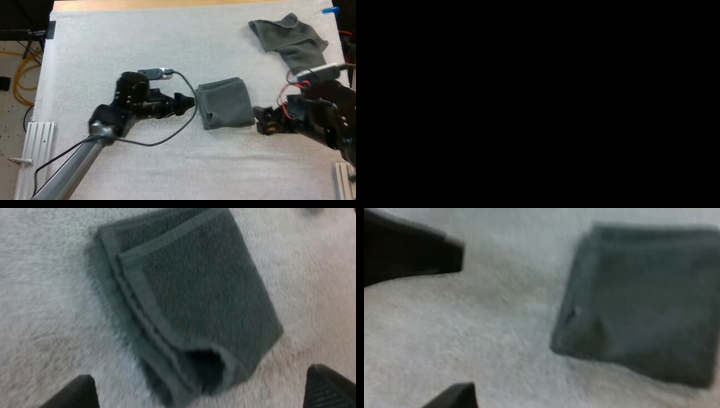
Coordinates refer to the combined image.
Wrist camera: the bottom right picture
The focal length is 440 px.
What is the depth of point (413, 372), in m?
0.451
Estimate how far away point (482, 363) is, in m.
0.437
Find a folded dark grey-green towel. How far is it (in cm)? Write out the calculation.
Pixel: (648, 301)
Edges: (630, 368), (657, 226)
Apparent span = sqrt((657 - 630)^2 + (368 - 226)^2) = 145 px
Actual span ≈ 14.6 cm
Distance = focal length * actual span / apparent span = 440 * 14.6 / 145 = 44.3 cm
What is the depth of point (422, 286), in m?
0.483
